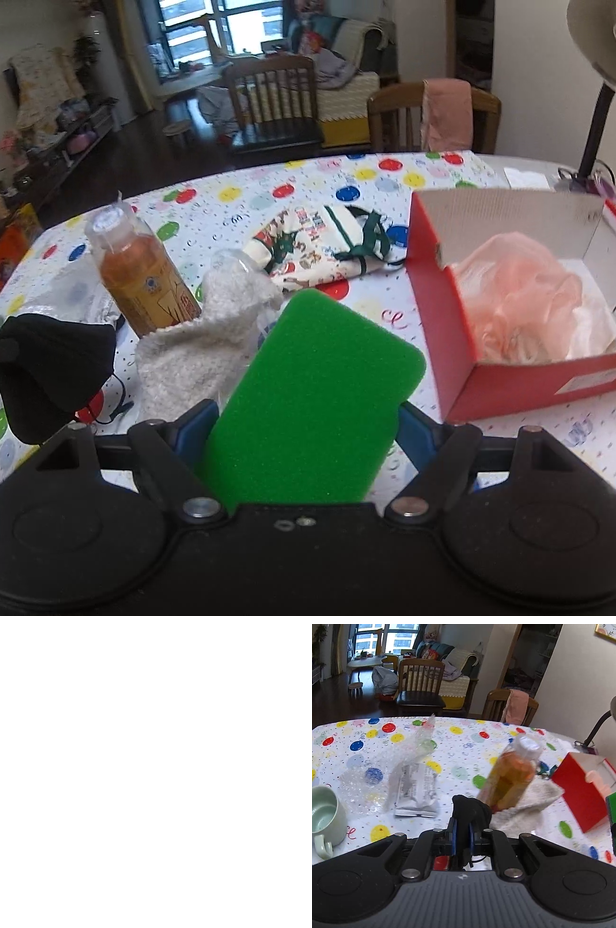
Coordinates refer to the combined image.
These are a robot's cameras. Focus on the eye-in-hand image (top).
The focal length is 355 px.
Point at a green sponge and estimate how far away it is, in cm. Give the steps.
Position in the image: (324, 388)
Edges: (240, 380), (383, 462)
Span in pixels = √((383 − 240)² + (462 − 380)²) = 165 px
Real span ≈ 6.4 cm
Depth = focal length × real span / span in pixels = 355 × 6.4 / 165 = 13.8 cm
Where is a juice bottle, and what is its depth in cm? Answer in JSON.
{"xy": [145, 275], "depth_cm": 25.6}
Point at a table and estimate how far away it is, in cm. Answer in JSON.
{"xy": [362, 294], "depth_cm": 38.7}
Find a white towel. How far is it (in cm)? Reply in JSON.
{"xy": [201, 341], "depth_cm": 29.3}
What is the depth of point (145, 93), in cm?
353.4
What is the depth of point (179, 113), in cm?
290.8
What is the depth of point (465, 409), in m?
0.257
